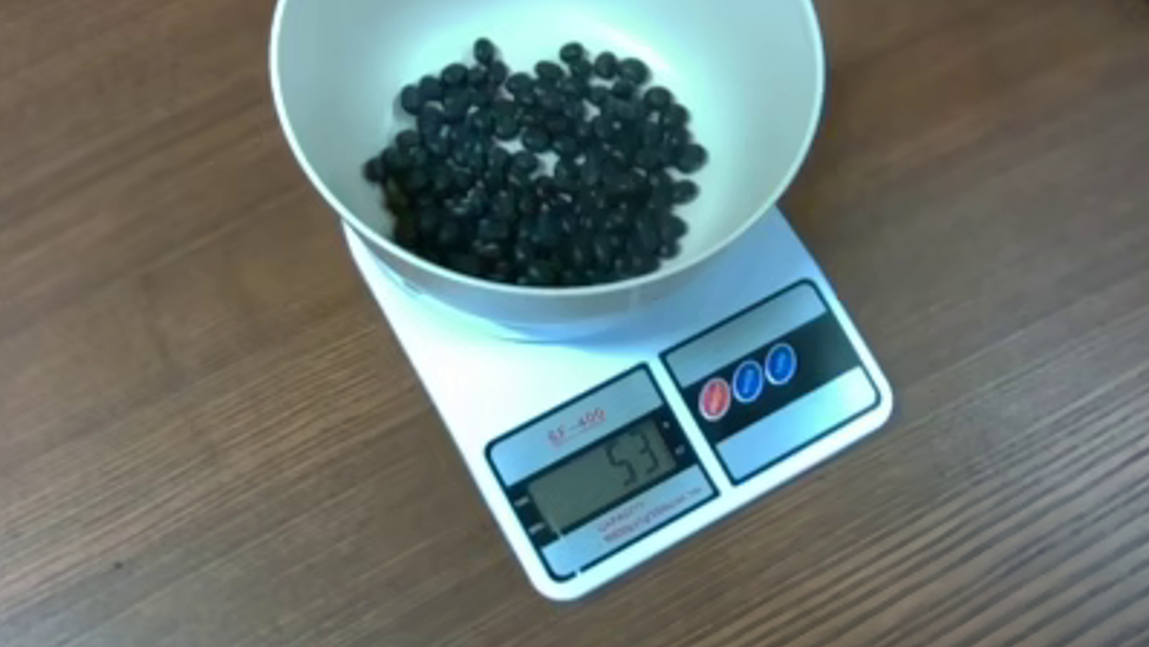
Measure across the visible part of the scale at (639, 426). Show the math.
True span ≈ 14.9 cm
Edge pixels: (447, 424), (795, 236)
Span in the image = √((795 - 447)² + (424 - 236)²) = 396 px
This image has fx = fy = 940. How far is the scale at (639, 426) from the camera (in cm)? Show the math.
Distance = focal length · true span / span in the image = 940 · 14.9 / 396 = 35.4 cm
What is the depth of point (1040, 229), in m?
0.388
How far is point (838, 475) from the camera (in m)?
0.355
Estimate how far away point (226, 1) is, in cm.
40.0
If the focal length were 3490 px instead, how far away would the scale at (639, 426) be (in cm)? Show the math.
Distance = focal length · true span / span in the image = 3490 · 14.9 / 396 = 131.3 cm
